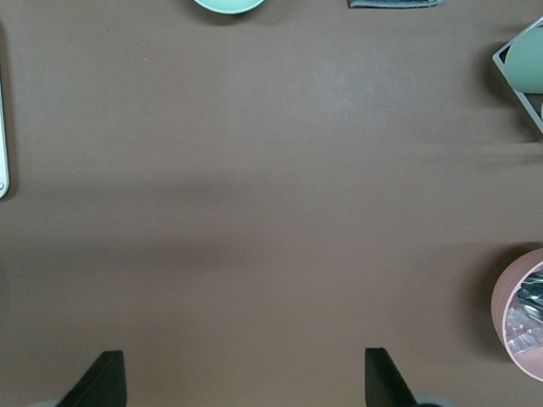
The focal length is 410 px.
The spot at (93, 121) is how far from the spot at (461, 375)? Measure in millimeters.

I'd say 691 mm.

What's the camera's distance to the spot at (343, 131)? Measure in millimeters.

Roughly 581 mm.

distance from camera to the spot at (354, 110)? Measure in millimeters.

Approximately 576 mm.

